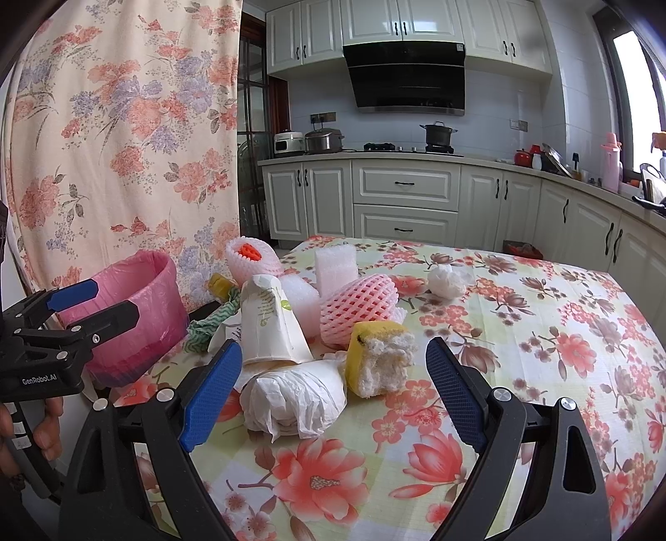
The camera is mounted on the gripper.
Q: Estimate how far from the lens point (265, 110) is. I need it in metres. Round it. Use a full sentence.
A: Relative to the camera, point (265, 110) sits at a depth of 2.0 meters.
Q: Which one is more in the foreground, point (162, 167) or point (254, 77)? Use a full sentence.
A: From the camera's viewpoint, the closer of point (162, 167) and point (254, 77) is point (162, 167).
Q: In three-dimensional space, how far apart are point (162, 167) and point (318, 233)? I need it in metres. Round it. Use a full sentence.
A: Measured point to point, point (162, 167) and point (318, 233) are 1.5 meters apart.
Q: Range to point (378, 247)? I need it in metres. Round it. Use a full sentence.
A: From the lens, point (378, 247) is about 0.5 meters away.
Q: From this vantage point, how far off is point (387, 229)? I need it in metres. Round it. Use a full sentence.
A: Point (387, 229) has a depth from the camera of 1.8 meters.
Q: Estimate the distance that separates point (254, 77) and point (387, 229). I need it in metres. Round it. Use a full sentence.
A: The distance of point (254, 77) from point (387, 229) is about 1.9 meters.
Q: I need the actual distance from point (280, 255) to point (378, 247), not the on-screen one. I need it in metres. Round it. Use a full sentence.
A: Point (280, 255) and point (378, 247) are 1.7 meters apart.
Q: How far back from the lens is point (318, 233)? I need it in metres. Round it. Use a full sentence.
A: Relative to the camera, point (318, 233) sits at a depth of 2.0 meters.
